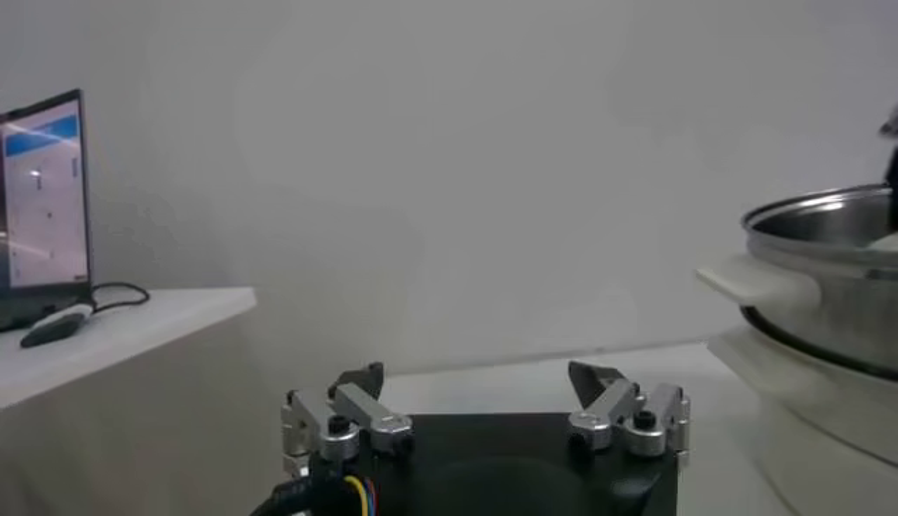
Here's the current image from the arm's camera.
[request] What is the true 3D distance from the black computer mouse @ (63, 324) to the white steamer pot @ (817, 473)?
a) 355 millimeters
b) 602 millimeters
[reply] b
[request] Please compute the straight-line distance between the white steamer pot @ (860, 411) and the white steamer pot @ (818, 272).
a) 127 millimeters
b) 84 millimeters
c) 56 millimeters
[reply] b
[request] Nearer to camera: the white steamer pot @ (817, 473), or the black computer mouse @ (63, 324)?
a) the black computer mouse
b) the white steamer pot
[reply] b
